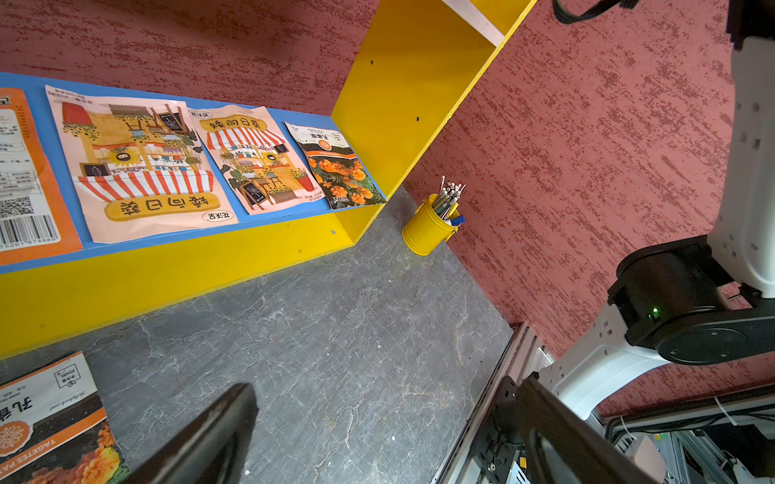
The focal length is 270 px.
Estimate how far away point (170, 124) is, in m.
0.316
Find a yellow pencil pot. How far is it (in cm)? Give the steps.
Position in the image: (426, 230)
Edge pixels: (415, 212), (439, 243)
Apparent size = sqrt((439 - 415)^2 + (243 - 212)^2) = 39 px
Real size: about 8.8 cm
Depth = focal length * real size / apparent size = 270 * 8.8 / 39 = 60.9 cm
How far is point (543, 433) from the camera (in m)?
0.080
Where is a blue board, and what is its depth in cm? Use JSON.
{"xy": [319, 209], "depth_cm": 37.9}
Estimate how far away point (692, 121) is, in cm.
48.6
